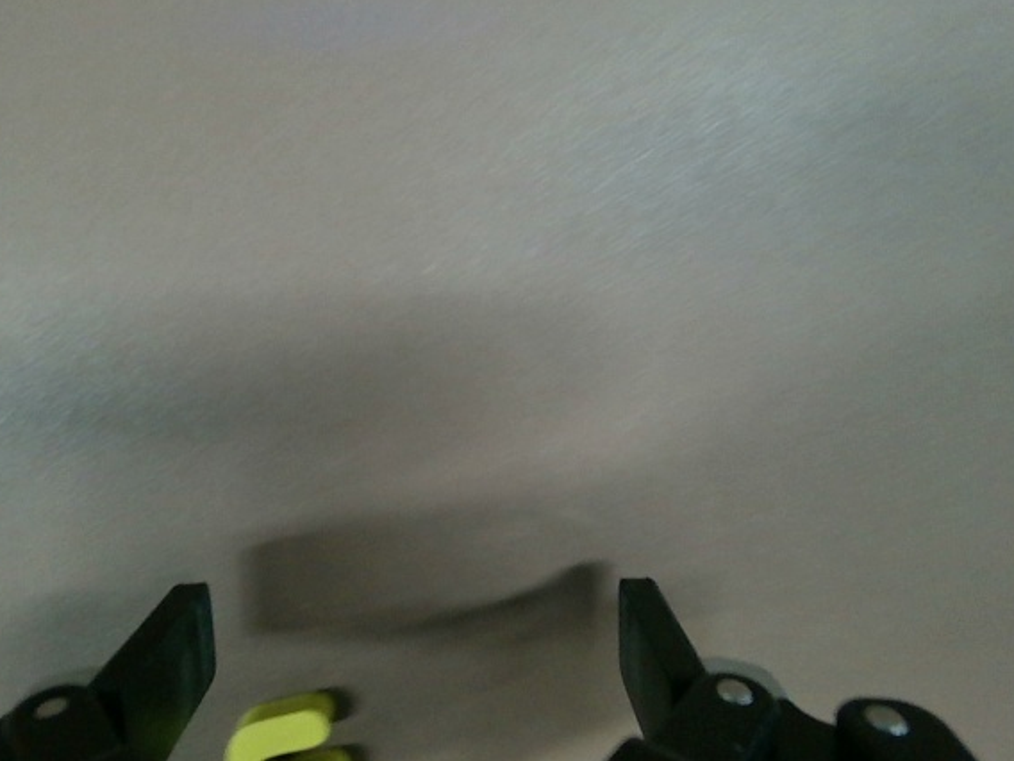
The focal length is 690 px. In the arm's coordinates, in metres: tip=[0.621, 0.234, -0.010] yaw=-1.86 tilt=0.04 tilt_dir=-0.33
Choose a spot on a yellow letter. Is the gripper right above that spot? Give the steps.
Yellow letter: at (284, 731)
Where the gripper would land: (416, 590)
Offset right in the picture ≈ -0.029 m
Offset up in the picture ≈ -0.028 m
Picture right, in the arm's axes = (cos(yaw), sin(yaw)) = (cos(-1.86), sin(-1.86)) = (-0.285, -0.958)
Picture up, in the arm's axes = (-sin(yaw), cos(yaw)) = (0.958, -0.285)
Move = offset right × picture right + offset up × picture up = -0.029 × (-0.285, -0.958) + (-0.028) × (0.958, -0.285) = (-0.019, 0.036) m
Goal = tip + move = (0.621, 0.234) + (-0.019, 0.036) = (0.602, 0.270) m
Distance to move = √((-0.019)² + 0.036²) = 0.041 m
Lined up (within 0.02 m)? 0.041 ≥ 0.02, so no
